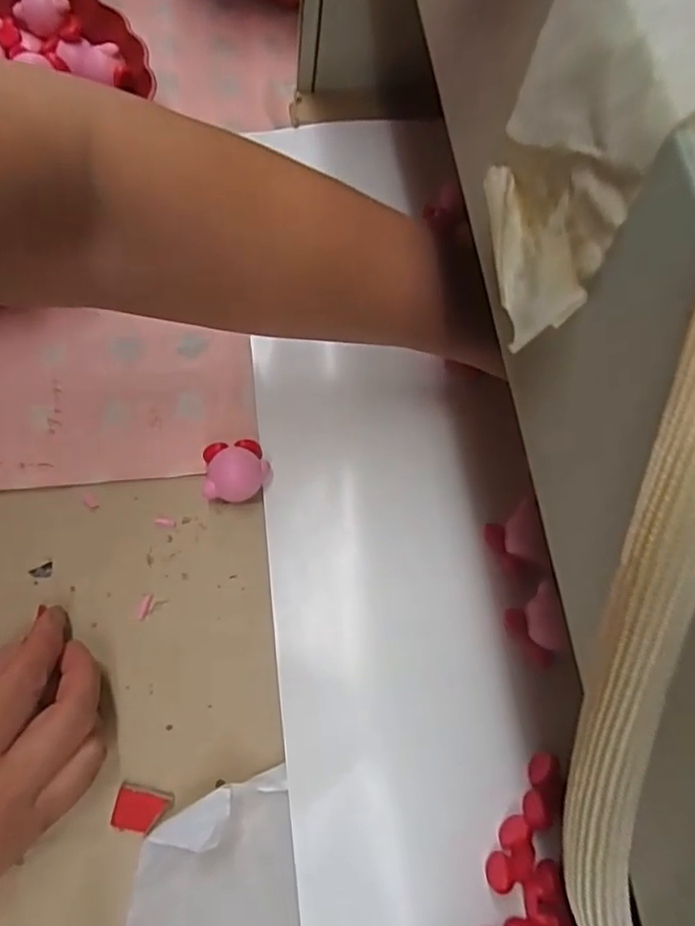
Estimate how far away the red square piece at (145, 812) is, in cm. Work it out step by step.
Opposite edges: (117, 793), (171, 807)
True size ~ 2.6 cm
Size in pixels = sqrt((171 - 117)**2 + (807 - 793)**2) = 56 px
Focal length ~ 620 px
Distance = focal length * true size / size in pixels = 620 * 2.6 / 56 = 28.8 cm
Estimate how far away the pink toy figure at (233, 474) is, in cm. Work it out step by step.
Opposite edges: (205, 471), (272, 471)
True size ~ 3.6 cm
Size in pixels = 272 - 205 = 67 px
Distance = focal length * true size / size in pixels = 620 * 3.6 / 67 = 33.3 cm
